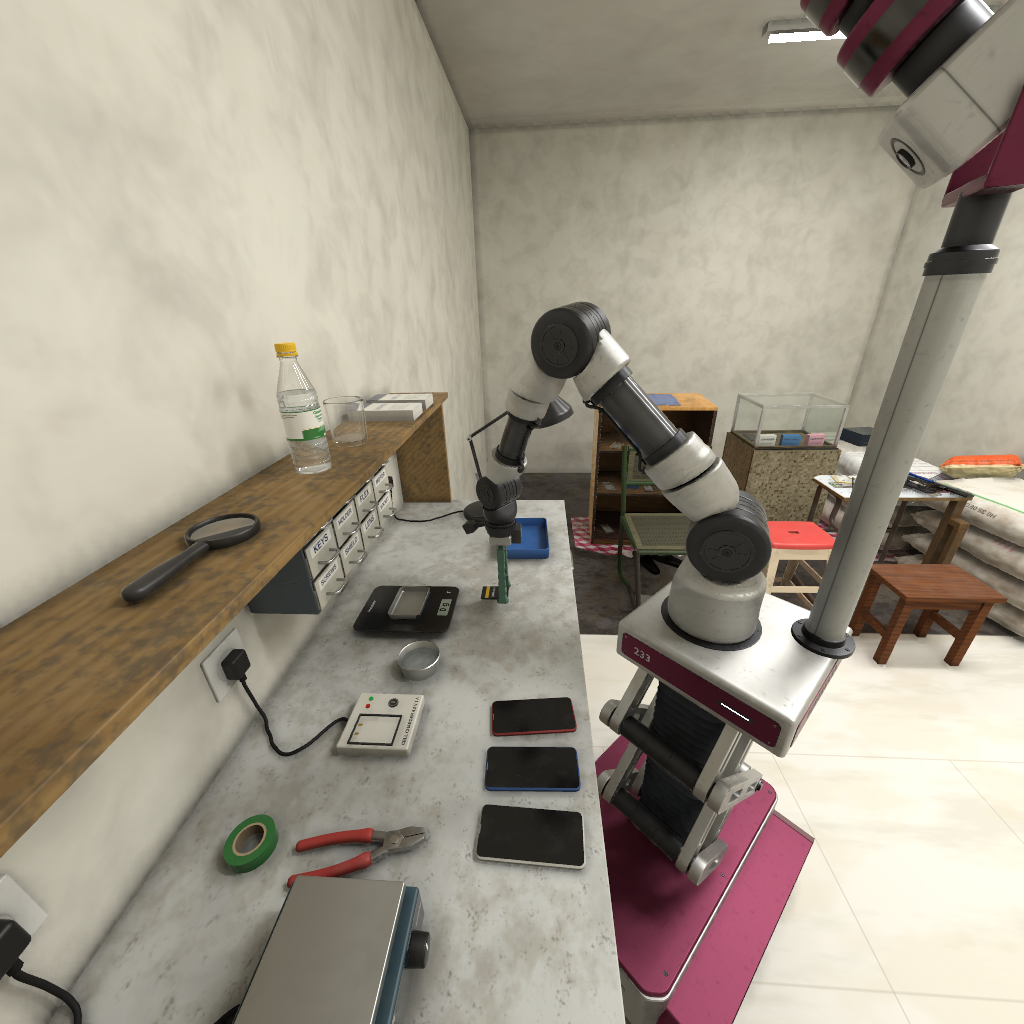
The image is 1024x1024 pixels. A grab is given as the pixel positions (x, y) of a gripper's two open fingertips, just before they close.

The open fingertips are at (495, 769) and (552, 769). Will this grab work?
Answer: No

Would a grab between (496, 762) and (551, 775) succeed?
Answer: No

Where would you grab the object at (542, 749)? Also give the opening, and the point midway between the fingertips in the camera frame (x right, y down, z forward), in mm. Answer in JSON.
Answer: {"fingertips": [[531, 798], [532, 743]], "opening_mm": 90, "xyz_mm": [31, 405, 679]}

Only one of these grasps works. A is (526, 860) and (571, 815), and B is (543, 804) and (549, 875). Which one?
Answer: B

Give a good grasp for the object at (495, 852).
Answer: [[522, 872], [540, 804]]

